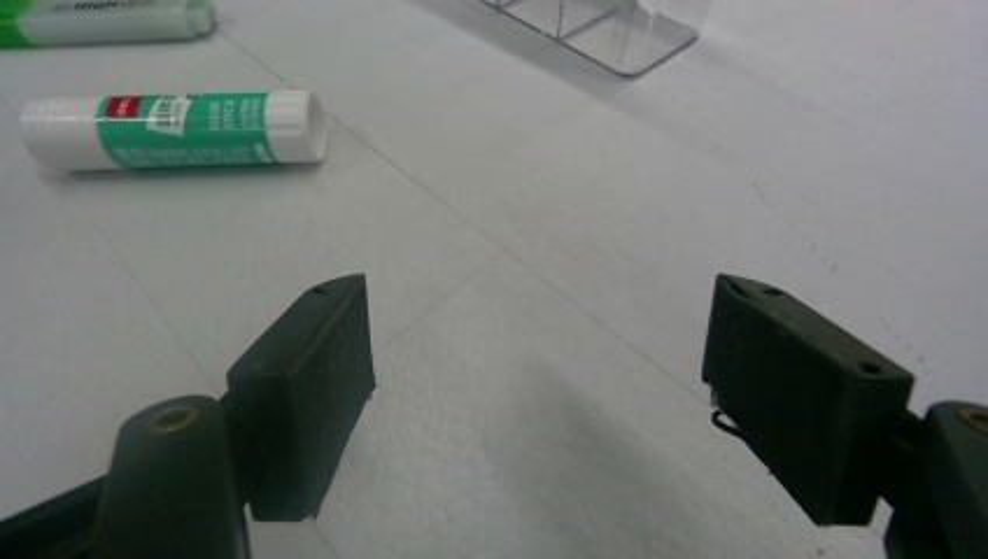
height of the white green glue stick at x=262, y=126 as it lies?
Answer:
1.0 inches
